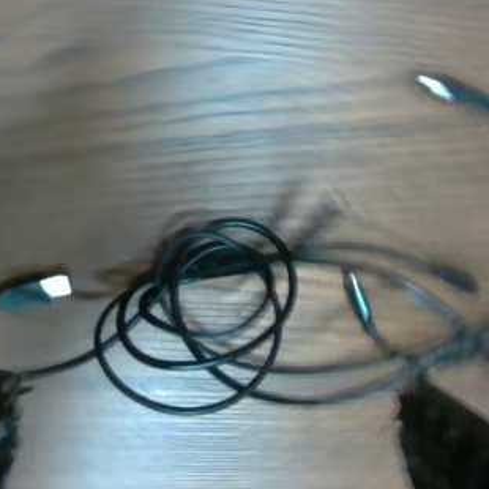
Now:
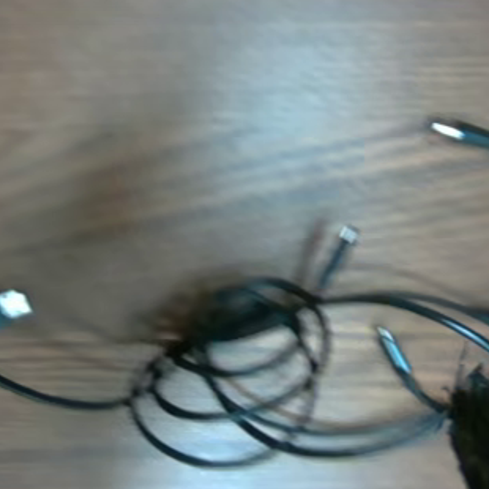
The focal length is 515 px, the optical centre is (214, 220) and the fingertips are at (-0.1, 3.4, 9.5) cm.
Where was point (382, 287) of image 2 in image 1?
[351, 238]
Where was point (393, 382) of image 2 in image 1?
[355, 328]
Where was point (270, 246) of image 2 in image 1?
[248, 185]
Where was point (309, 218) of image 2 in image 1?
[289, 160]
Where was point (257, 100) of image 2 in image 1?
[248, 28]
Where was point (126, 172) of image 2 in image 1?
[101, 94]
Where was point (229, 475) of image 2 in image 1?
[187, 415]
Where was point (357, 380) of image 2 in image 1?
[320, 325]
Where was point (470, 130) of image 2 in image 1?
[455, 85]
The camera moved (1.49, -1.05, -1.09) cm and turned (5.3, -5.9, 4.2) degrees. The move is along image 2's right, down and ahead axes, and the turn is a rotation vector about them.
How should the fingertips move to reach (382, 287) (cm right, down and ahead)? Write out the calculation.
In image 1: (351, 238)
Lens distortion: small
With the camera's turn undone = (351, 238) rotated by (-5.3, 5.9, -4.2) degrees = (414, 275)
Disparity in x = 414 - 382 = 32 px
Pixels from centre = 414 - 214 = 200 px
Depth = (focal length · move right - pixels from centre · move ahead) / disparity = (515 · 1.49 - 200 · (-1.09)) / 32 = (767.35 - (-218)) / 32 = 985.35 / 32 = 30.8 cm
Right of the camera = (x - centre x) · depth / focal length = (382 - 214) · 30.8 / 515 = 10.0 cm
Down from the camera = (y - centre y) · depth / focal length = (287 - 220) · 30.8 / 515 = 4.0 cm
Offset = (right, down, depth) - fingertips = (10.0, 4.0, 30.8) - (-0.1, 3.4, 9.5) = (10.1, 0.6, 21.3) cm
Between the fingers? no
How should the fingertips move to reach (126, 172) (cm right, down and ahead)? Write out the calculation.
In image 1: (101, 94)
Lens distortion: small
With the camera's turn undone = (101, 94) rotated by (-5.3, 5.9, -4.2) degrees = (150, 152)
Disparity in x = 150 - 126 = 24 px
Pixels from centre = 150 - 214 = -64 px
Depth = (focal length · move right - pixels from centre · move ahead) / disparity = (515 · 1.49 - (-64) · (-1.09)) / 24 = (767.35 - 69.76) / 24 = 697.59 / 24 = 29.1 cm
Right of the camera = (x - centre x) · depth / focal length = (126 - 214) · 29.1 / 515 = -5.0 cm
Down from the camera = (y - centre y) · depth / focal length = (172 - 220) · 29.1 / 515 = -2.7 cm
Offset = (right, down, depth) - fingertips = (-5.0, -2.7, 29.1) - (-0.1, 3.4, 9.5) = (-4.9, -6.1, 19.6) cm
Between the fingers? no
